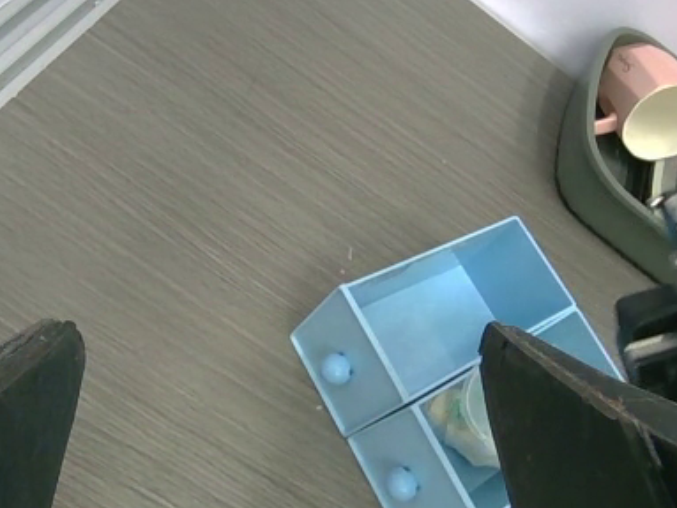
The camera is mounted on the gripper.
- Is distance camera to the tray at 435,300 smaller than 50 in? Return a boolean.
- true
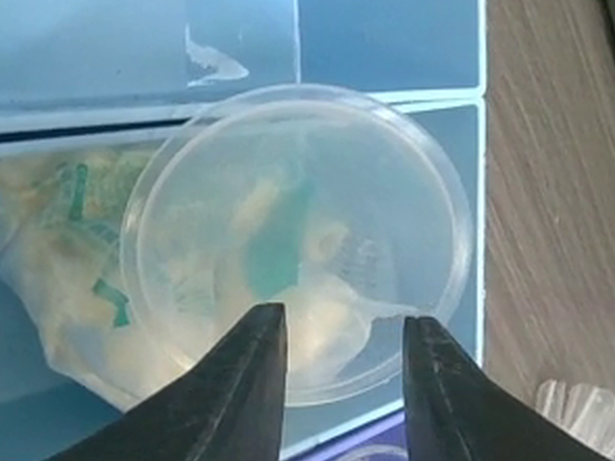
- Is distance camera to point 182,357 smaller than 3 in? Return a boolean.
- false
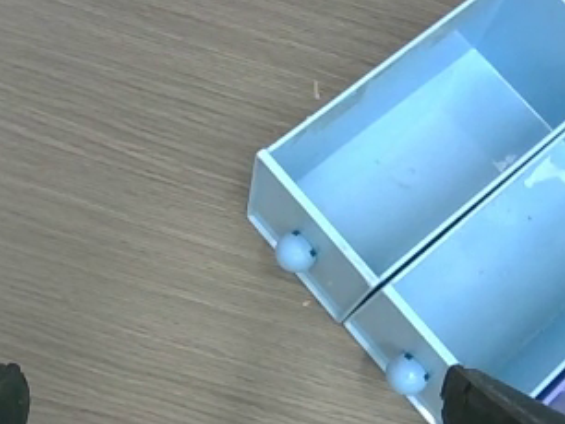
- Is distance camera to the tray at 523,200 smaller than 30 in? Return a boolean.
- true
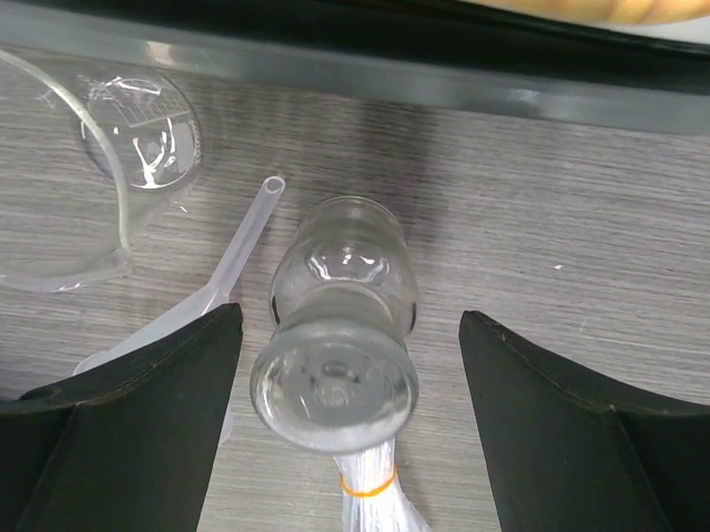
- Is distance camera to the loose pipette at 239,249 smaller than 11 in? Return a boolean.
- true
